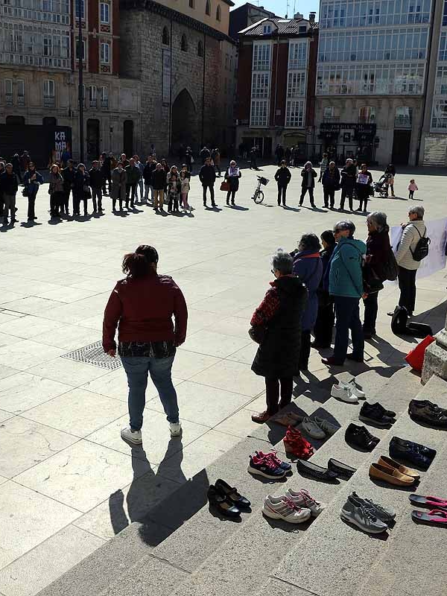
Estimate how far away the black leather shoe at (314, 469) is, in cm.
455.9
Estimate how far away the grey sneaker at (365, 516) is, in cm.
360.4
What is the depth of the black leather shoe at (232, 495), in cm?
434.8
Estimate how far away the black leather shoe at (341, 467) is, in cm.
457.4
